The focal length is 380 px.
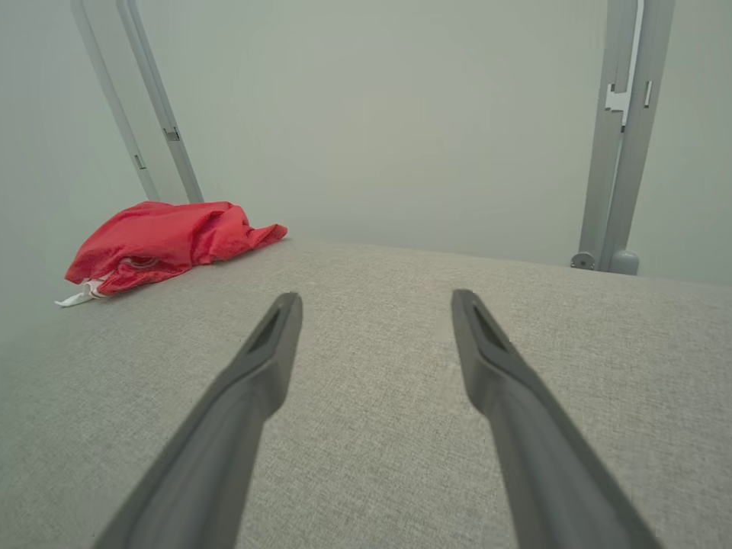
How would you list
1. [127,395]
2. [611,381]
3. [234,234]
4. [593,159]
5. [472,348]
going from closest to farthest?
[472,348]
[611,381]
[127,395]
[234,234]
[593,159]

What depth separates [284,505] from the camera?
0.201 meters

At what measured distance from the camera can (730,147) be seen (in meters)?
0.496

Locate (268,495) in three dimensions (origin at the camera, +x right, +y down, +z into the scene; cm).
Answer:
(-5.4, 12.3, 20.7)

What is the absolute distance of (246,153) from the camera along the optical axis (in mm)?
924

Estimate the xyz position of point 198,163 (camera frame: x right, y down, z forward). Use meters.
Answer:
(-0.462, -0.306, 1.026)

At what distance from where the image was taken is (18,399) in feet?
1.042

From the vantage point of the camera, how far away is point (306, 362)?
294 mm

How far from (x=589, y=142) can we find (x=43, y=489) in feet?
2.397

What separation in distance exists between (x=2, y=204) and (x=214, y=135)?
18.20 inches

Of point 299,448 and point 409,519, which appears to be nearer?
point 409,519

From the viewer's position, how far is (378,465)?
0.212 metres

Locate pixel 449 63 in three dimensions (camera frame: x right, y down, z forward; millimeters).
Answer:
(137, -346, 613)

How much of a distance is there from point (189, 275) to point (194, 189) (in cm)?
68.7

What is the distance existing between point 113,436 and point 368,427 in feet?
0.610

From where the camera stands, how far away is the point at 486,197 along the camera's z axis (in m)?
0.687

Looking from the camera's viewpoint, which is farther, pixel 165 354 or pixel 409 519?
pixel 165 354

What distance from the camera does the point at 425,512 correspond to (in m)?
0.186

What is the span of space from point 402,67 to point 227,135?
49.1 centimetres

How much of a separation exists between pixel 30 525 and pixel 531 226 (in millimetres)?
717

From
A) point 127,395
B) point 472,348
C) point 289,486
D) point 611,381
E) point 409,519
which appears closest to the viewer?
point 472,348

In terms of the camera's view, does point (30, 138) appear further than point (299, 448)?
Yes

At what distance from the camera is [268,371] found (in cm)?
8.2
